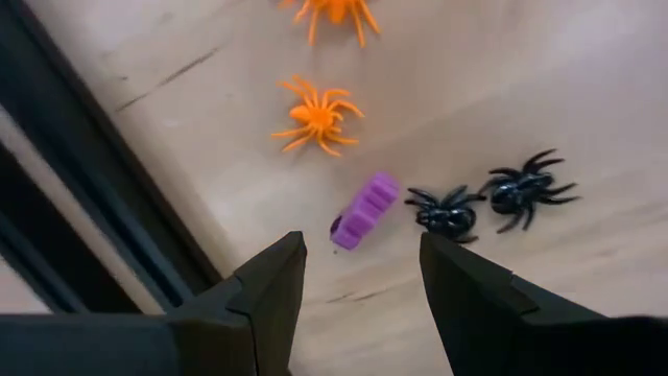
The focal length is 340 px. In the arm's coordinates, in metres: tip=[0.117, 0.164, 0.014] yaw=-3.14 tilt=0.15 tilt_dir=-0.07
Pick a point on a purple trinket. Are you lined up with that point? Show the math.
Purple trinket: pixel (364, 209)
Where the gripper would land: (370, 223)
Gap right in the picture ≈ -0.002 m
Gap up in the picture ≈ 0.006 m
Picture right, in the arm's axes = (cos(yaw), sin(yaw)) = (cos(-3.14), sin(-3.14)) = (-1.000, -0.002)
Picture up, in the arm's axes = (-sin(yaw), cos(yaw)) = (0.002, -1.000)
Move = gap right × picture right + gap up × picture up = -0.002 × (-1.000, -0.002) + 0.006 × (0.002, -1.000) = (0.002, -0.006) m
New position = tip + move = (0.117, 0.164) + (0.002, -0.006) = (0.119, 0.158) m
Distance to move = √(0.002² + (-0.006)²) = 0.006 m
Lined up (within 0.02 m)? 0.006 < 0.02, so yes
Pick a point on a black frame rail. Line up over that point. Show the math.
Black frame rail: pixel (94, 209)
Where the gripper would land: (370, 223)
Gap right in the picture ≈ -0.106 m
Gap up in the picture ≈ 0.005 m
Picture right, in the arm's axes = (cos(yaw), sin(yaw)) = (cos(-3.14), sin(-3.14)) = (-1.000, -0.002)
Picture up, in the arm's axes = (-sin(yaw), cos(yaw)) = (0.002, -1.000)
Move = gap right × picture right + gap up × picture up = -0.106 × (-1.000, -0.002) + 0.005 × (0.002, -1.000) = (0.106, -0.005) m
New position = tip + move = (0.117, 0.164) + (0.106, -0.005) = (0.223, 0.159) m
Distance to move = √(0.106² + (-0.005)²) = 0.106 m
Lined up before moving (within 0.02 m)? 0.106 ≥ 0.02, so no
